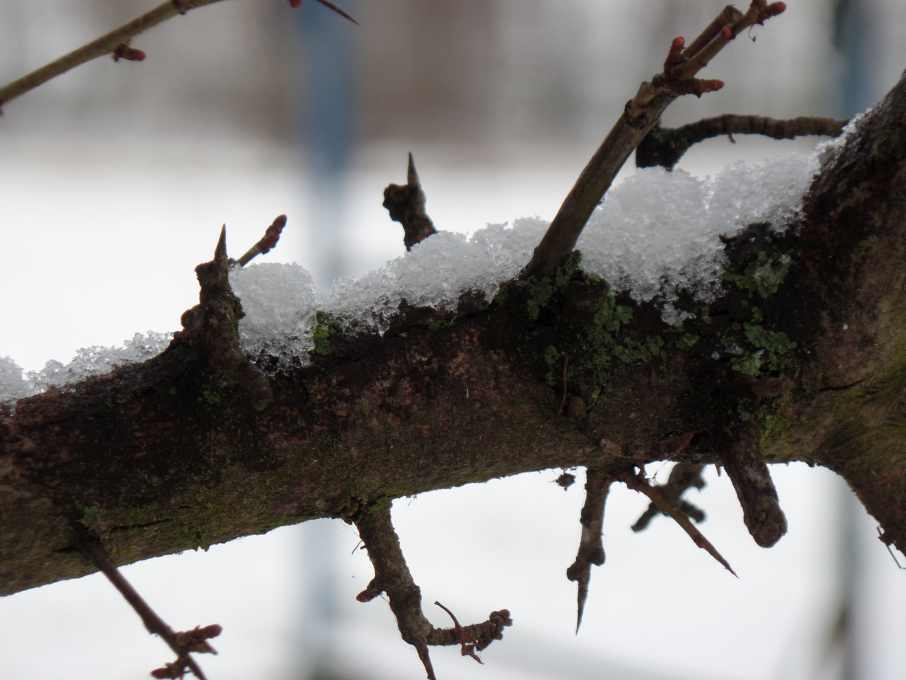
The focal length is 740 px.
### Estimate the physical length of the long thorn at (674, 513) from the picture. (in inches) Answer in JSON.
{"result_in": 0.9}

### Figure out the length of the icy snow patch at (611, 245). (in inches) Answer in JSON.
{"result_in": 3.6}

### How distant is the small twig at (729, 126) from the long thorn at (674, 513)? (in inches) Answer in JSON.
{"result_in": 2.8}

### Tell me the distance from the viewpoint to the icy snow patch at (611, 245). (in inches) Answer in JSON.
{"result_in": 4.4}

